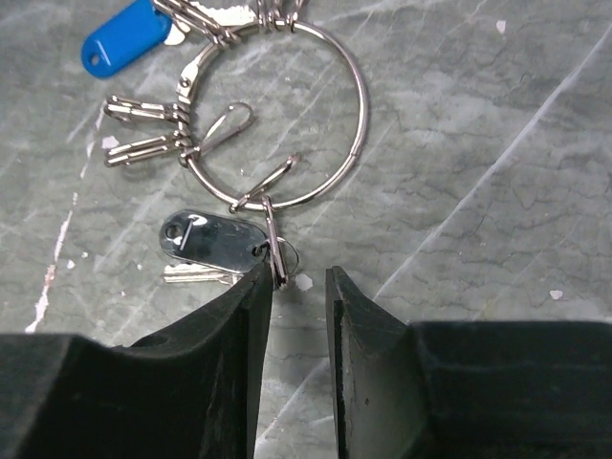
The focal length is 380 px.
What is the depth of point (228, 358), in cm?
8.1
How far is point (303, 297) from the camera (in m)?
0.16
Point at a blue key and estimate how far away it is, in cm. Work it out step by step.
Location: (139, 28)
Opposite edges: (110, 19), (138, 57)
Apparent size = sqrt((138 - 110)**2 + (57 - 19)**2) = 47 px
Real size ~ 2.2 cm
Distance = focal length * real size / apparent size = 380 * 2.2 / 47 = 17.8 cm
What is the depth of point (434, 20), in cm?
15.4
